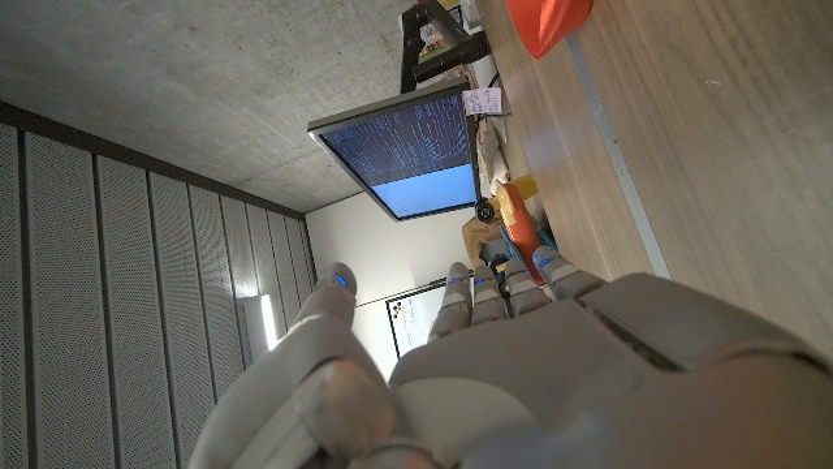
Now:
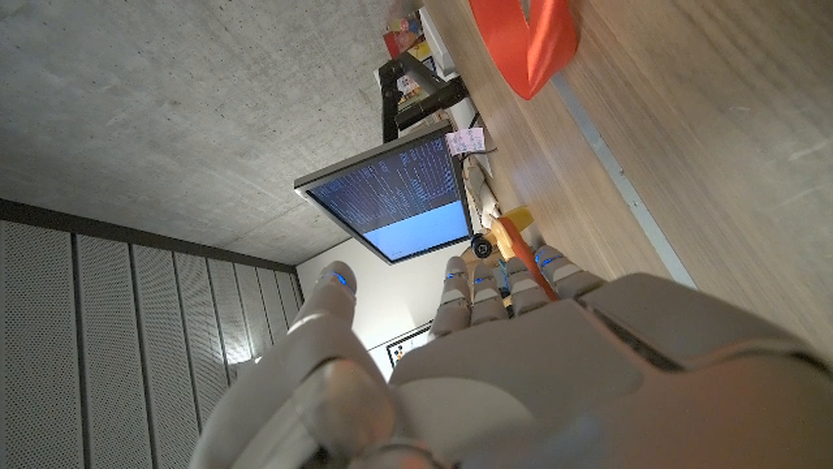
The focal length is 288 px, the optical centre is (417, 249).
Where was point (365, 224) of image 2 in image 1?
[375, 177]
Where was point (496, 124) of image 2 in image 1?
[513, 87]
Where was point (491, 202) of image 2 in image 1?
[502, 170]
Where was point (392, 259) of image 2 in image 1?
[399, 217]
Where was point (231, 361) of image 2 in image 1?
[239, 295]
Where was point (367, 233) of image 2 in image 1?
[377, 187]
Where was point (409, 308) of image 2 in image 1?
[411, 268]
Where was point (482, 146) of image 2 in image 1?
[498, 109]
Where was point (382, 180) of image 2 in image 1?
[394, 133]
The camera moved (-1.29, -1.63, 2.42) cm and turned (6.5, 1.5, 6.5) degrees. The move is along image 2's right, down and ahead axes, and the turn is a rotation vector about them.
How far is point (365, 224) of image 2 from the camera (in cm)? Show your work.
Match in image 1: (375, 177)
Lens distortion: small
With the camera's turn undone = (375, 177) rotated by (-6.5, -1.5, -6.5) degrees = (362, 216)
Parallax in y = 216 - 224 = -8 px, too small to triangulate
Estimated depth ≈ 85.4 cm
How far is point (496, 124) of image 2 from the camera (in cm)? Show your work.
Match in image 1: (513, 87)
Lens distortion: small, but non-square pixels can throw off triangulation
Estimated depth ≈ 49.1 cm
